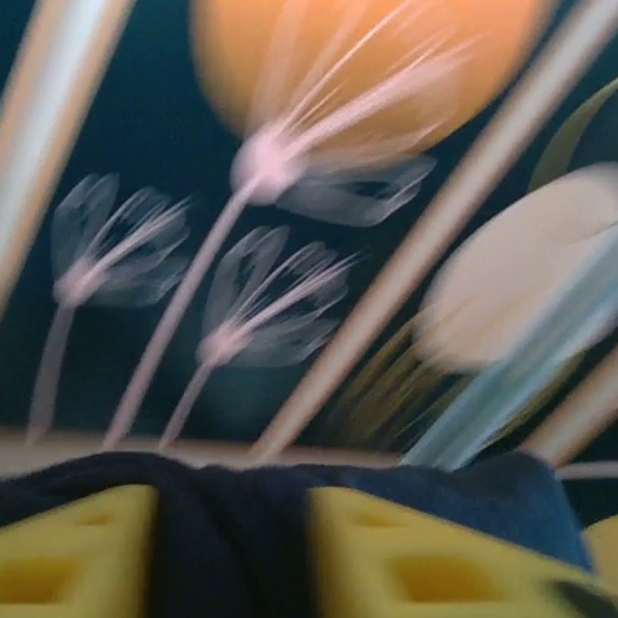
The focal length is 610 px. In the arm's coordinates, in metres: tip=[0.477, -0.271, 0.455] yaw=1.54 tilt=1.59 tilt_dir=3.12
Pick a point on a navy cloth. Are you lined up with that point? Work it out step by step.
Navy cloth: at (232, 569)
Where the gripper would land if lowered vertically: (233, 516)
Offset right in the image: about 0.001 m
Offset up in the image: about -0.008 m
Image right, in the arm's axes = (cos(yaw), sin(yaw)) = (cos(1.54), sin(1.54)) = (0.031, 1.000)
Image up, in the arm's axes = (-sin(yaw), cos(yaw)) = (-1.000, 0.031)
Move = offset right * image right + offset up * image up = 0.001 * (0.031, 1.000) + (-0.008) * (-1.000, 0.031) = (0.008, 0.001) m
Goal = tip + move = (0.477, -0.271) + (0.008, 0.001) = (0.485, -0.270) m
Length of the move = sqrt(0.008^2 + 0.001^2) = 0.008 m
Lined up (within 0.02 m)? 0.008 < 0.02, so yes
